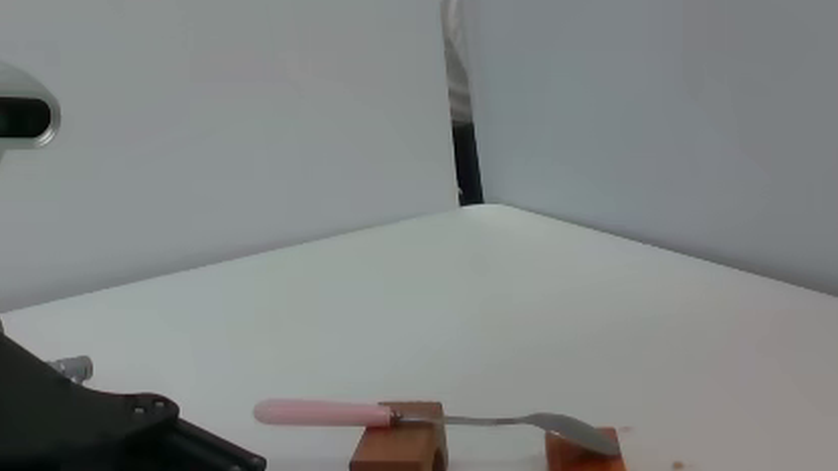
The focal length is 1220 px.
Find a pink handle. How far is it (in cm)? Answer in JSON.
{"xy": [275, 411], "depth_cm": 53.5}
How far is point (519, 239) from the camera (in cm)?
89.0
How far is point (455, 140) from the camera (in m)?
1.009
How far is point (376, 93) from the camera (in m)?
0.963
